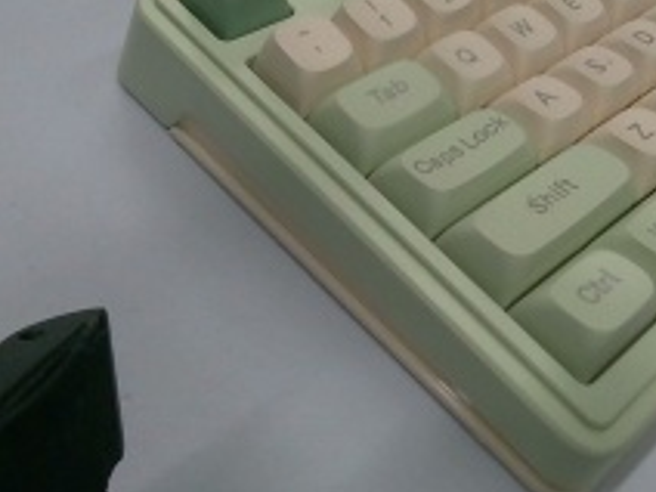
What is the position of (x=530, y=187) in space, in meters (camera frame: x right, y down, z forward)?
(0.039, -0.011, 0.127)

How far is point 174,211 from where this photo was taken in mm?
158

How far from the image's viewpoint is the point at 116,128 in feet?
0.57

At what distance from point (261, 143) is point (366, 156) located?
0.072 feet

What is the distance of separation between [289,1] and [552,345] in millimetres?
101

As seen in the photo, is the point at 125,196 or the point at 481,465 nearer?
the point at 481,465

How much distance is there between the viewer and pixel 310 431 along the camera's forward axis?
125 millimetres

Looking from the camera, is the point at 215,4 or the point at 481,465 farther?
the point at 215,4

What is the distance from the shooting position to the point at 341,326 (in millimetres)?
140

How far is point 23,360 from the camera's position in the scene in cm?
7.5

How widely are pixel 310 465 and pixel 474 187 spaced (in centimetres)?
6.0

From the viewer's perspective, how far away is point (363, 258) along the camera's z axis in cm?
12.8

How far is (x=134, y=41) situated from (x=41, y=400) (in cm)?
11.4

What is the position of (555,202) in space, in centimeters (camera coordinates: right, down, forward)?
(4.3, -0.8, 12.5)

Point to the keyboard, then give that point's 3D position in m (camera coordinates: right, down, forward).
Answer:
(564,109), at (0.050, -0.028, 0.141)

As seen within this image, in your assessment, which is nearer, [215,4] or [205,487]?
[205,487]

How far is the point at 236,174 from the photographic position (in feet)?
0.51

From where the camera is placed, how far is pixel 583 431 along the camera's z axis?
10.6 centimetres
